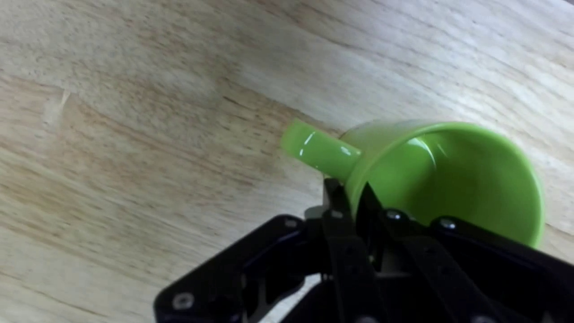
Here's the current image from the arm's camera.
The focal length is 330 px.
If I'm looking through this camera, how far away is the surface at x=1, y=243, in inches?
Approx. 9.4 inches.
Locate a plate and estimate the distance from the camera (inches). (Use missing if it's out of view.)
missing
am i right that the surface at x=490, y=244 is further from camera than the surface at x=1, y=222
No.
